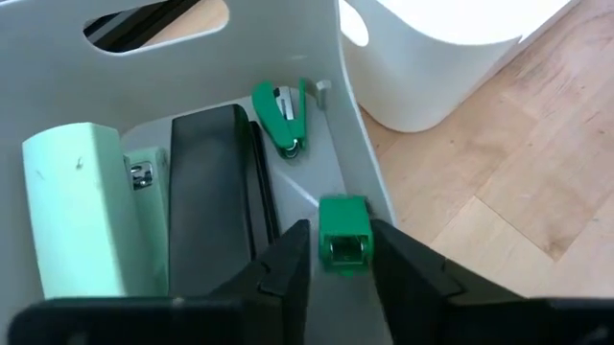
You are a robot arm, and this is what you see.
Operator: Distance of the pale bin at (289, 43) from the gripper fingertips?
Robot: 8.6 cm
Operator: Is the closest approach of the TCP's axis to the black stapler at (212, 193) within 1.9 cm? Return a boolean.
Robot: false
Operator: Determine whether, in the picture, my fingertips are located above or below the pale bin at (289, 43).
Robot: below
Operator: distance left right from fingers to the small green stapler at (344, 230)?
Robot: right 0.1 cm
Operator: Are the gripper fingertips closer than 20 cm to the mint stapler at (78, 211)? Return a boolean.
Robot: true
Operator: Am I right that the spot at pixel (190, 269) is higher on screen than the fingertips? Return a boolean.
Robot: false
